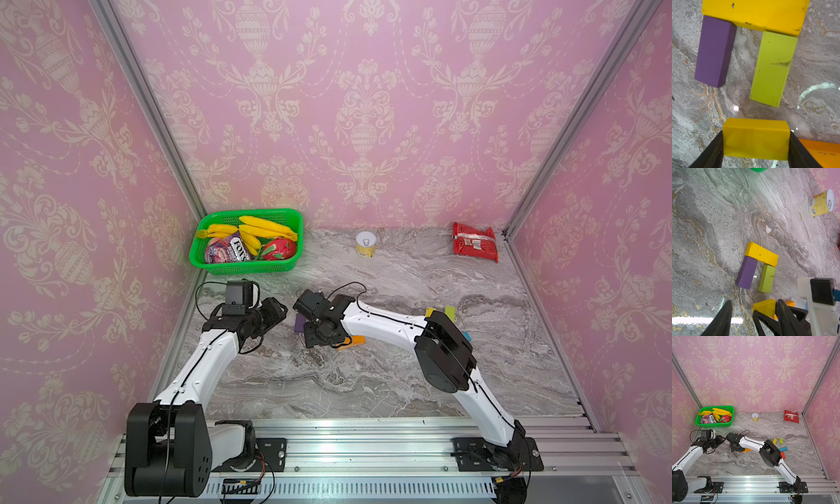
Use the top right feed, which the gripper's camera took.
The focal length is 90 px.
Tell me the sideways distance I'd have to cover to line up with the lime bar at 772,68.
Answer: 1.6 centimetres right, roughly.
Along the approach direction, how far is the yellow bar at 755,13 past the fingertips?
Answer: Something like 3.3 centimetres.
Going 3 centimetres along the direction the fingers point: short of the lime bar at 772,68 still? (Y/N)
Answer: N
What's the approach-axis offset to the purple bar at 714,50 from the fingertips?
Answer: Approx. 3.2 centimetres.
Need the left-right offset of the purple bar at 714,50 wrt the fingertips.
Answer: About 3.9 centimetres left, I think.
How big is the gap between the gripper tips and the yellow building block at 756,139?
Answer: Distance is 1.2 centimetres.
